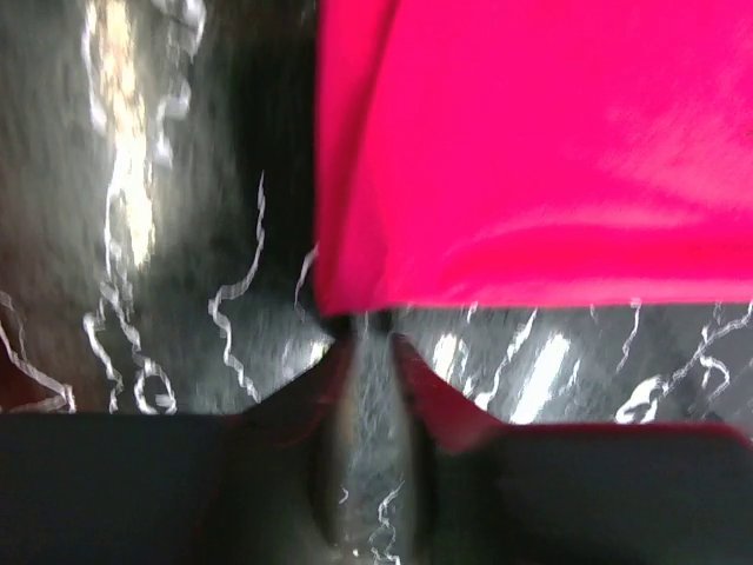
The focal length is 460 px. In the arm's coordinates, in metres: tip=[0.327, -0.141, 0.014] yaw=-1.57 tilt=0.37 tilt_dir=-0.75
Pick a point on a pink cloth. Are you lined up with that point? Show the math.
Pink cloth: at (532, 152)
Spot straight below the gripper: (368, 336)
Offset right in the image: about 0.044 m
Offset up in the image: about 0.061 m
Image right, in the arm's axes = (cos(yaw), sin(yaw)) = (cos(-1.57), sin(-1.57)) = (0.001, -1.000)
Image up, in the arm's axes = (-sin(yaw), cos(yaw)) = (1.000, 0.001)
Move = offset right * image right + offset up * image up = 0.044 * (0.001, -1.000) + 0.061 * (1.000, 0.001) = (0.061, -0.044) m
New position = tip + move = (0.327, -0.141) + (0.061, -0.044) = (0.388, -0.185) m
Length of the move = sqrt(0.061^2 + (-0.044)^2) = 0.075 m
Lined up (within 0.02 m)? 0.075 >= 0.02, so no
